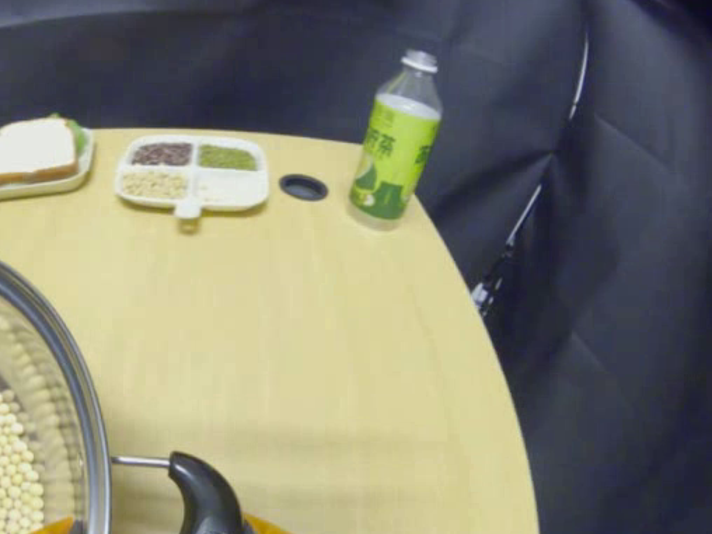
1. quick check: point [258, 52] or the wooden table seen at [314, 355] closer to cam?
The wooden table seen at [314, 355]
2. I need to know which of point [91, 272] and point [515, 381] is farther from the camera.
Point [515, 381]
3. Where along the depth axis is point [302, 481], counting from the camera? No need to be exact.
Approx. 24cm
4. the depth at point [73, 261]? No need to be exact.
Approx. 33cm
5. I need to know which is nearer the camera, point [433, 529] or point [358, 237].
Point [433, 529]
